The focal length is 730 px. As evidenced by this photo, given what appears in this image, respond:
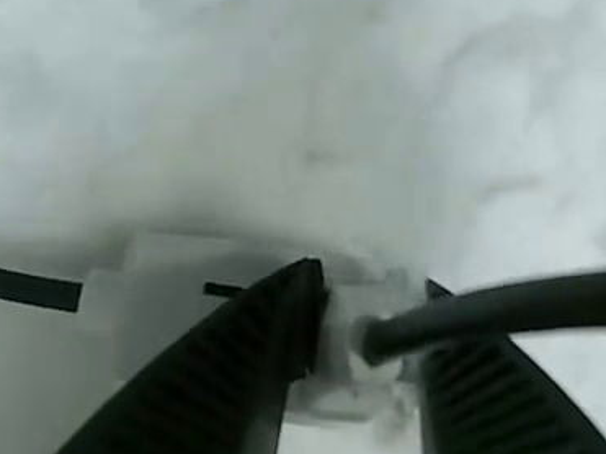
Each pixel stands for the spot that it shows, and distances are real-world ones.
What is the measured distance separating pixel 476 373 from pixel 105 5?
0.310 feet

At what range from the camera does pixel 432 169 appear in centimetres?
13.8

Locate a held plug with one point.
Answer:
(360, 309)

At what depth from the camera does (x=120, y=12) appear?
141 mm

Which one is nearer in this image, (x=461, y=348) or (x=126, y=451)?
(x=126, y=451)

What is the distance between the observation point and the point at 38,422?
5.50 inches

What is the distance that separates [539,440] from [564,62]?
0.253ft

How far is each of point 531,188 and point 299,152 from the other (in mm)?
45

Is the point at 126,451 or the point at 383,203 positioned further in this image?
the point at 383,203

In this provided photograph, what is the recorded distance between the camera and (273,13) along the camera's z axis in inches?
5.52

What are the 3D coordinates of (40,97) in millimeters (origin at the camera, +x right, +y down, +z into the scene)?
(-48, -24, 141)

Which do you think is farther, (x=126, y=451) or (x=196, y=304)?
(x=196, y=304)

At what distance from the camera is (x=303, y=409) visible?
0.421 feet

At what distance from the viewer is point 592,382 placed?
136mm

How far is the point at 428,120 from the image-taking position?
13.9 cm

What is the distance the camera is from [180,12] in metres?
0.141

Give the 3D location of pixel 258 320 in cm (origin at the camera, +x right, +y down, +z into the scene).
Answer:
(-0.7, 1.5, 12.0)
